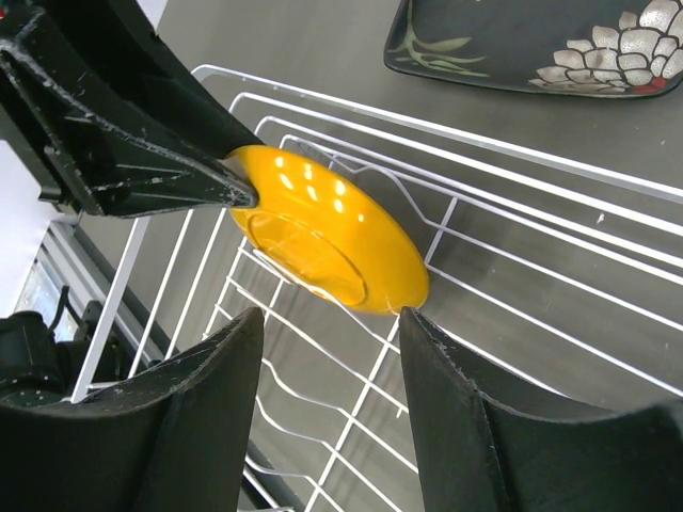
Q1. Side of the dish rack near 553,258 with respect to the end effector: left or right?
A1. right

Q2. how far is the hand from the small yellow round dish near 314,223 at the finger tips
Measure in cm.
A2. 8 centimeters

Q3. How far does the dish rack near 553,258 lie from the point of view of this shot? Measure in cm.
A3. 26 centimeters

